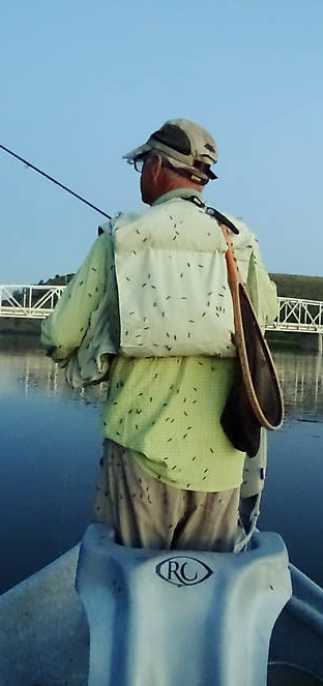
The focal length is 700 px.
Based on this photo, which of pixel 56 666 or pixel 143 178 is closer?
pixel 143 178

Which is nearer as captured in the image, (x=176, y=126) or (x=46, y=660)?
(x=176, y=126)

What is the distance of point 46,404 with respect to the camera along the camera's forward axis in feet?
67.4

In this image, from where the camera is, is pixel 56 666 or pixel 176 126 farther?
pixel 56 666

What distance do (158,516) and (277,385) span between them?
535 millimetres

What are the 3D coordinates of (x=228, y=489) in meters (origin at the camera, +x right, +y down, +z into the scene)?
(0.21, 0.46, 2.19)

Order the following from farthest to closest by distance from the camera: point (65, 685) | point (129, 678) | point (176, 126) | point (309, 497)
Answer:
point (309, 497)
point (65, 685)
point (176, 126)
point (129, 678)

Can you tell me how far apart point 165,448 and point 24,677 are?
1.76 m

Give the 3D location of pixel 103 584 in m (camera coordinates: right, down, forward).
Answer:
(-0.16, 0.68, 1.97)

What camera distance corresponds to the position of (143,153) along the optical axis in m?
2.27

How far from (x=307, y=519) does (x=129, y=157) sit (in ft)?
26.1

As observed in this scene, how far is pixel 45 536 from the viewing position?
8.26 m

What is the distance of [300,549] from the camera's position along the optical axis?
27.0ft

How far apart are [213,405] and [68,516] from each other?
7.30 m

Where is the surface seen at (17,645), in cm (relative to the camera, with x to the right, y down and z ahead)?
(-68, 142, 330)

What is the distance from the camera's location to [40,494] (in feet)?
32.9

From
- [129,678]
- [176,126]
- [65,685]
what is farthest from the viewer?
[65,685]

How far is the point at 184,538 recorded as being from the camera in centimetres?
216

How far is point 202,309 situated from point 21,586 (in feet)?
7.07

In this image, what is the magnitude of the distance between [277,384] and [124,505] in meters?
0.59

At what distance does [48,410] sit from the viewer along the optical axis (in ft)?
62.7

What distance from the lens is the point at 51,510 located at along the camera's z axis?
9.25m

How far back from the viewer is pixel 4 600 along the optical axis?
334 centimetres
